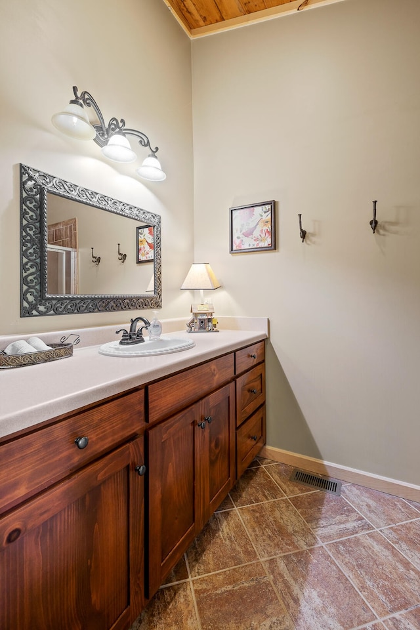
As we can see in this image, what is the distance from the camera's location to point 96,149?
146 centimetres

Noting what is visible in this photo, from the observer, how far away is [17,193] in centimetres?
114

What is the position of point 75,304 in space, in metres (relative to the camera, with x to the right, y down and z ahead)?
(-0.64, -0.05, 1.36)

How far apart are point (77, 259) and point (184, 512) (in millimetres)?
1191

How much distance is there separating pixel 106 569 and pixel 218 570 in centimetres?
62

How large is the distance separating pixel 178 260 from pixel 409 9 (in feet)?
6.33

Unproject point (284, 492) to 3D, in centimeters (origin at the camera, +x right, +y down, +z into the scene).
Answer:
(44, 104, 169)

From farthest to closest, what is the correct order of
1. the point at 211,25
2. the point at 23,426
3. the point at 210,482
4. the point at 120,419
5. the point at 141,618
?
the point at 211,25
the point at 210,482
the point at 141,618
the point at 120,419
the point at 23,426

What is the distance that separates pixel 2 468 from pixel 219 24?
294 cm

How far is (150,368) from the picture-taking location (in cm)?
96

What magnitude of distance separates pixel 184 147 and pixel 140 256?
1.02 m

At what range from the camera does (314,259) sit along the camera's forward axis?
72.7 inches

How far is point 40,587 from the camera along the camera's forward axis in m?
0.64

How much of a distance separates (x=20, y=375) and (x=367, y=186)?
6.40 feet

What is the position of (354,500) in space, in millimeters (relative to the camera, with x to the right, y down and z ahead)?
(810, 1043, 1623)

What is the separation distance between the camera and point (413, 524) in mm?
1455

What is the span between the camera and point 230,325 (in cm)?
213

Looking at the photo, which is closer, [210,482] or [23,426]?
[23,426]

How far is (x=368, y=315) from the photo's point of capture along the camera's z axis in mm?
1709

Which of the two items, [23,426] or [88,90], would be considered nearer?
[23,426]

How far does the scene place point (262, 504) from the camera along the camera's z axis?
1.59 meters

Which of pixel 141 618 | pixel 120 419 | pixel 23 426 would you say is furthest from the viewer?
pixel 141 618

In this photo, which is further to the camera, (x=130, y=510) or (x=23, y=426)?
(x=130, y=510)
